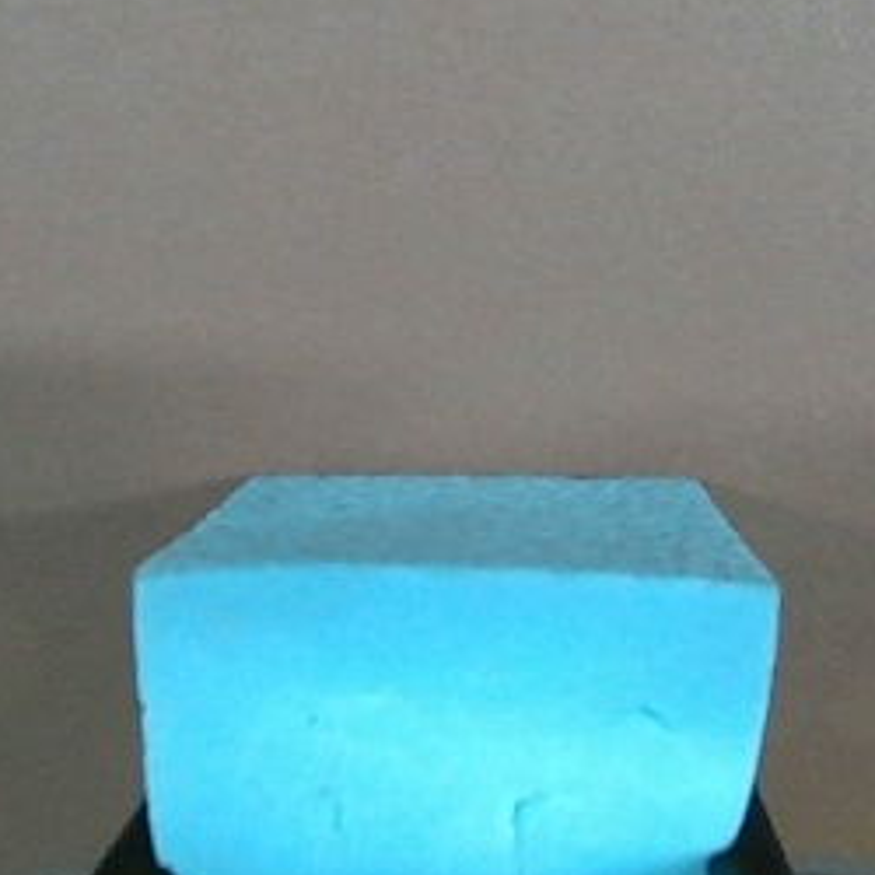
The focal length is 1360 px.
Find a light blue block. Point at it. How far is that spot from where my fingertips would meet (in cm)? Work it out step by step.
Where the fingertips would meet: at (461, 778), depth ≈ 16.4 cm
Light blue block: at (453, 708), depth ≈ 12.1 cm
Forward = object depth - fingertip depth = 12.1 - 16.4 = -4.3 cm
Right of the fingertips ≈ 0.2 cm
Down from the fingertips ≈ -2.2 cm
Straight-line distance = sqrt(forward^2 + right^2 + down^2) = sqrt((-4.3)^2 + 0.2^2 + (-2.2)^2) = 4.8 cm
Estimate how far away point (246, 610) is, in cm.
11.9
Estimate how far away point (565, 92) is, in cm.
18.0
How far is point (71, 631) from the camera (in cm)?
18.8
